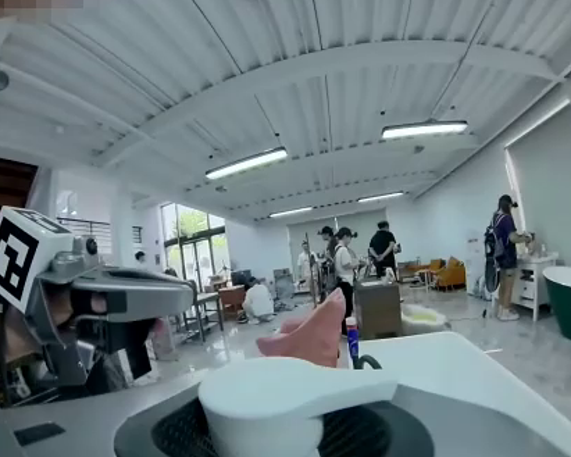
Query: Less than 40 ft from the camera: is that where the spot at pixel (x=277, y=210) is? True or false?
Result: True.
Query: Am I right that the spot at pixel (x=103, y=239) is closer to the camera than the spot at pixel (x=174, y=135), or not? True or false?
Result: False.
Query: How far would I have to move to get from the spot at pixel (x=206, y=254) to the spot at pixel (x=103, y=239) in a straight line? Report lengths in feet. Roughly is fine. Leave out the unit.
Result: 14
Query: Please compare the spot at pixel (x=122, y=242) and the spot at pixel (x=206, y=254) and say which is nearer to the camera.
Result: spot at pixel (x=122, y=242)
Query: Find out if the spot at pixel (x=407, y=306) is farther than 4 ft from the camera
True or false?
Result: True.
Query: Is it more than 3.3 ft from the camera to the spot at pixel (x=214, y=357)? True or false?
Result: True.
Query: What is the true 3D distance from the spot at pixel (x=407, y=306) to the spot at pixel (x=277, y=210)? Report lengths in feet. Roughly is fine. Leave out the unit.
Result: 12
